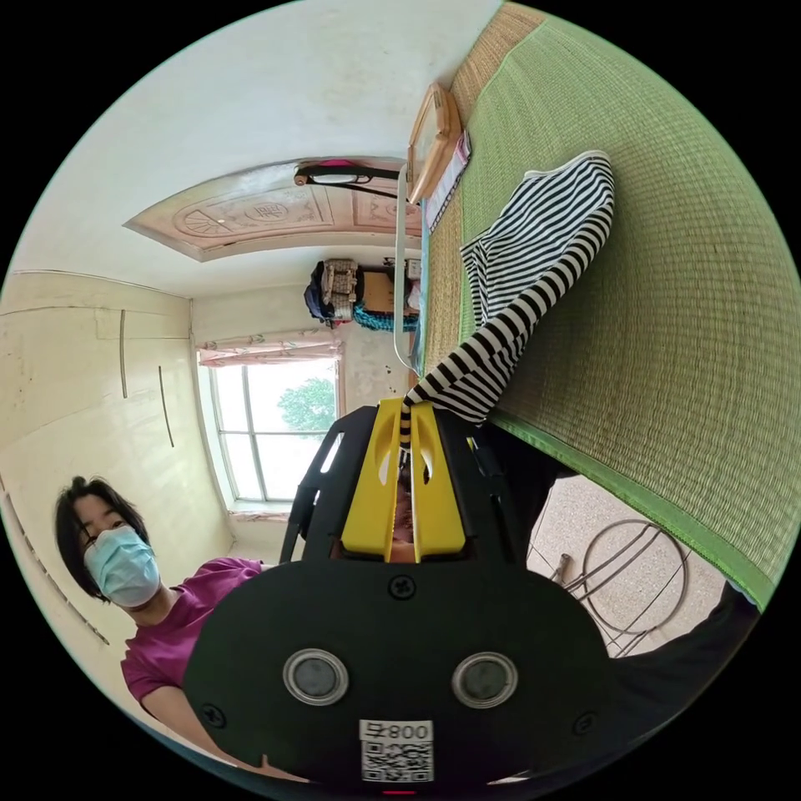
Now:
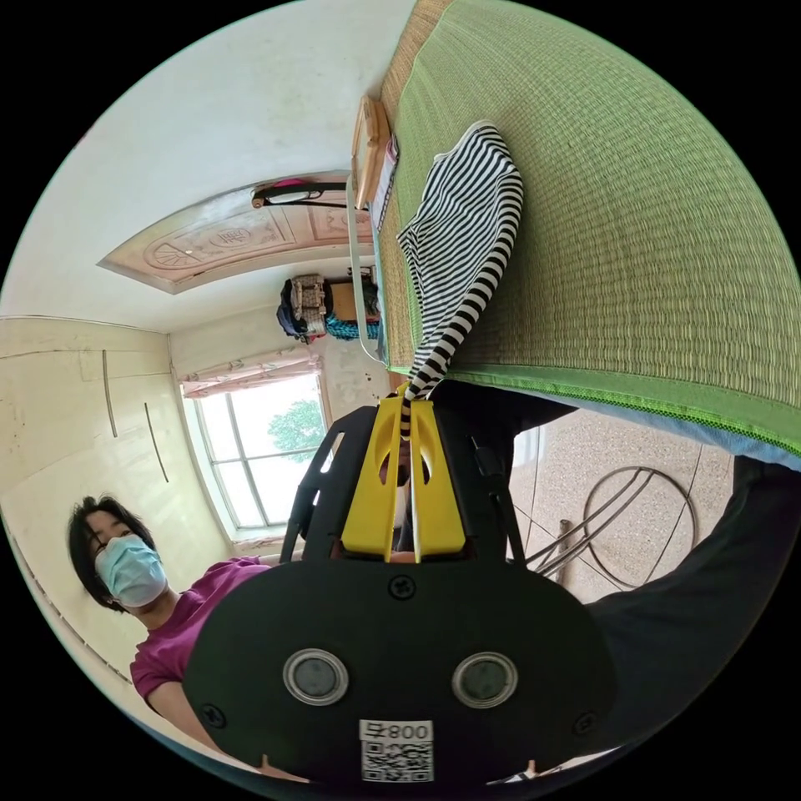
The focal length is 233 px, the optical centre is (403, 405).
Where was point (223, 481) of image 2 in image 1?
[228, 452]
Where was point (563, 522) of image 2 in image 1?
[564, 557]
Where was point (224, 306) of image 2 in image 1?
[251, 279]
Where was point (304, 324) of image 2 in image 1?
[331, 309]
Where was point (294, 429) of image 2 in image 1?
[304, 405]
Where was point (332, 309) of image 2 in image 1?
[362, 298]
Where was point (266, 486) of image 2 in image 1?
[270, 462]
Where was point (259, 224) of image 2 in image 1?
[298, 201]
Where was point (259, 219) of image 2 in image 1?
[299, 197]
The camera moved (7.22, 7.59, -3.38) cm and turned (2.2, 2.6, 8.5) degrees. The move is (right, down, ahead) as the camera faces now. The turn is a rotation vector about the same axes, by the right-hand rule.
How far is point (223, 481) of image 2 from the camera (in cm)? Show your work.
Match in image 1: (228, 452)
Lens distortion: too large to triangulate
Estimated depth ~ 332.6 cm
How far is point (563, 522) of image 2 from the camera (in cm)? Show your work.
Match in image 1: (564, 557)
Lens distortion: too large to triangulate
Estimated depth ~ 74.9 cm
